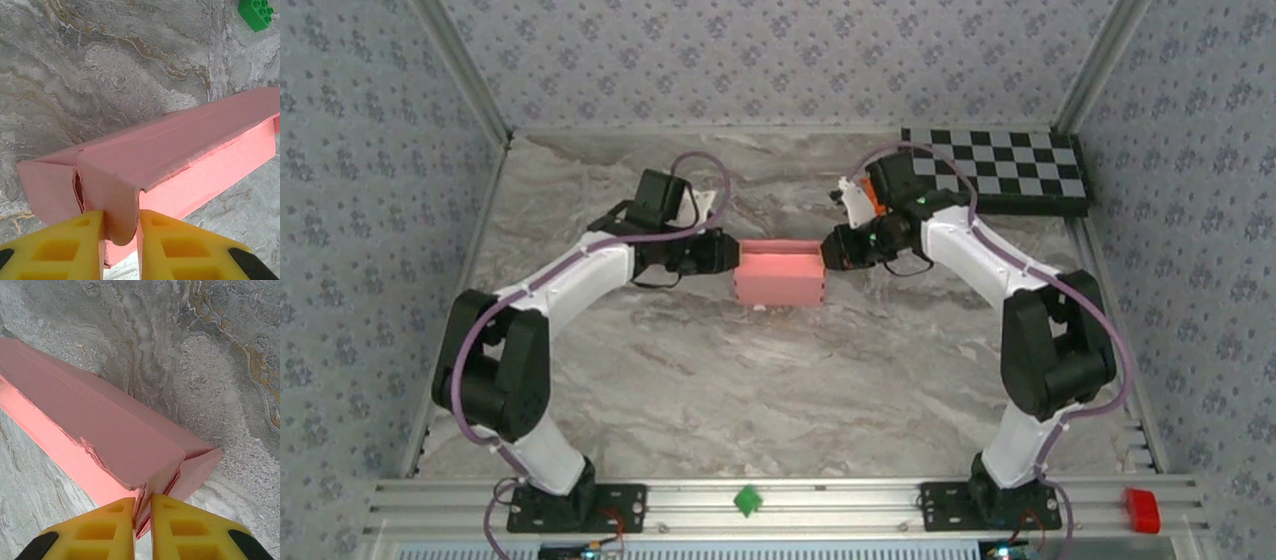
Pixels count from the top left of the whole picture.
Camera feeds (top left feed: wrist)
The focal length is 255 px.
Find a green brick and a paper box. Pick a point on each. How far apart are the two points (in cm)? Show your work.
Green brick: pixel (256, 9), depth ≈ 34.2 cm
Paper box: pixel (178, 154), depth ≈ 9.0 cm
Offset in the image plane ≈ 24.0 cm
Depth offset = 34.2 - 9.0 = 25.2 cm
Straight-line distance = √(offset in the image plane² + depth offset²) = √(24.0² + 25.2²) = 34.8 cm
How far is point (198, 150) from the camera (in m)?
0.091
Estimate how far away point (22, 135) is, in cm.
18.6
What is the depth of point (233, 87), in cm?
33.3
